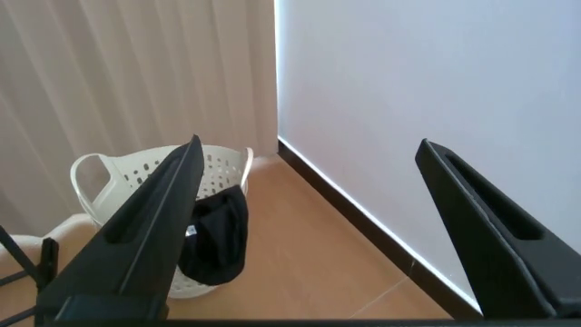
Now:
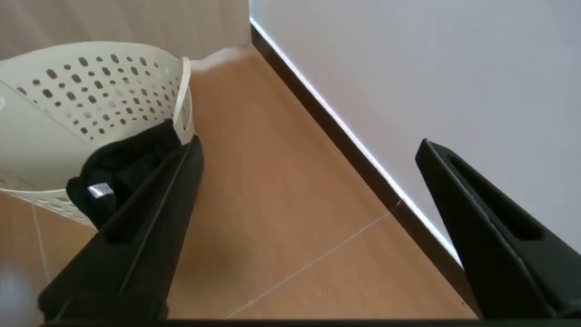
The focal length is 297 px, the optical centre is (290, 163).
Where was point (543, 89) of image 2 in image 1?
[480, 149]
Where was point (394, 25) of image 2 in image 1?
[384, 125]
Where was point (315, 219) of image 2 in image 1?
[341, 283]
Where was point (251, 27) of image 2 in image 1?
[278, 141]
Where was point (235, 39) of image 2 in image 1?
[266, 149]
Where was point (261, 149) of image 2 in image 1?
[291, 229]
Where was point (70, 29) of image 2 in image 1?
[156, 141]
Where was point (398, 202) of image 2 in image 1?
[413, 262]
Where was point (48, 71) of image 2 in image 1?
[145, 164]
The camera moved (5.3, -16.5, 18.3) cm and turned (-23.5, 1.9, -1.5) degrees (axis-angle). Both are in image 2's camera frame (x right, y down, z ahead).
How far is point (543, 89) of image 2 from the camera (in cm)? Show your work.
Same point in image 1: (480, 149)
Lens distortion: small
With the camera's turn undone = (480, 149) rotated by (23.5, -1.9, 1.5) degrees = (488, 24)
Shift in y = 24 - 89 = -65 px
Pixels from centre = 24 - 163 = -139 px
Depth = (focal length * move down - pixels from centre * move ahead) / shift = (297 * (-16.5) - (-139) * 18.3) / (-65) = (-4900.5 - (-2543.7)) / (-65) = -2356.8 / (-65) = 36.3 cm
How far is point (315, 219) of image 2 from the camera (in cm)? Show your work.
Same point in image 1: (341, 283)
Lens distortion: small
With the camera's turn undone = (341, 283) rotated by (23.5, -1.9, 1.5) degrees = (326, 156)
Shift in y = 156 - 219 = -63 px
Pixels from centre = 156 - 163 = -7 px
Depth = (focal length * move down - pixels from centre * move ahead) / shift = (297 * (-16.5) - (-7) * 18.3) / (-63) = (-4900.5 - (-128.1)) / (-63) = -4772.4 / (-63) = 75.8 cm
